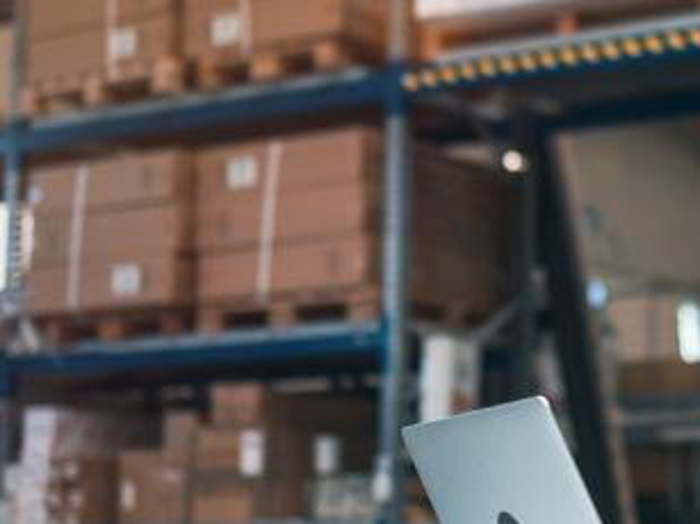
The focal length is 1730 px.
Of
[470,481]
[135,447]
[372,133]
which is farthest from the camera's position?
[135,447]

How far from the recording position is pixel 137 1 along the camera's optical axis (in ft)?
25.1

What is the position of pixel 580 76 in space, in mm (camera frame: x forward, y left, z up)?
(7328, -986, 796)

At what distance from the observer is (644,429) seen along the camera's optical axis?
10977mm

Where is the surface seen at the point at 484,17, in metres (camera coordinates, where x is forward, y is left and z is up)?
(6.81, -0.53, 0.97)

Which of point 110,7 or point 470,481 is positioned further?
point 110,7

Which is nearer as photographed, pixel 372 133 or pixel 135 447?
pixel 372 133

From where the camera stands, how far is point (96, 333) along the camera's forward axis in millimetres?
8151

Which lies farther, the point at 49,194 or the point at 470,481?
the point at 49,194

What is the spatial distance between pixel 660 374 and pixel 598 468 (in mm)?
6396

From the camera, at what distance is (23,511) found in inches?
310

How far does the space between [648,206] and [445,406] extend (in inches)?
346

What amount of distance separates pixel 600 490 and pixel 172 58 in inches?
103

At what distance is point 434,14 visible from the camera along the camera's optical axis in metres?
6.93

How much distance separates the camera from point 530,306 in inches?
301

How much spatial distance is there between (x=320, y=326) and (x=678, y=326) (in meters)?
8.37

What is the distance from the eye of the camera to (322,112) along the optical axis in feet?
25.8

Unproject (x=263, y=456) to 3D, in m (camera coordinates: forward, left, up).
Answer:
(7.13, 0.35, -0.79)

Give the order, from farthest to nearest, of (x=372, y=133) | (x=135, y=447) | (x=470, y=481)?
1. (x=135, y=447)
2. (x=372, y=133)
3. (x=470, y=481)

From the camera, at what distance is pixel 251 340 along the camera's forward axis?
23.7 ft

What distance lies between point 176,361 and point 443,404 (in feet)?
4.43

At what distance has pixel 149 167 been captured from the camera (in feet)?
24.5

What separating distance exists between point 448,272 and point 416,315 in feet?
0.75
